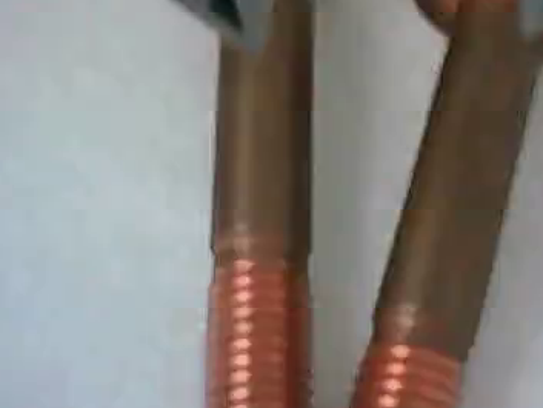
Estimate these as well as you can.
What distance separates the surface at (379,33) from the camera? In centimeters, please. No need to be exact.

about 15 cm

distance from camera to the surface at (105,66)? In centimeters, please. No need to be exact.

about 15 cm

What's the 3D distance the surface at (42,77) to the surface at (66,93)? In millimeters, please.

about 6 mm

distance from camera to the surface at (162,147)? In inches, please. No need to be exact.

about 7 in

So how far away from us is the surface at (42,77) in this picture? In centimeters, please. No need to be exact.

about 15 cm

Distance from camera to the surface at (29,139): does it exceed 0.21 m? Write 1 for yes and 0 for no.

0

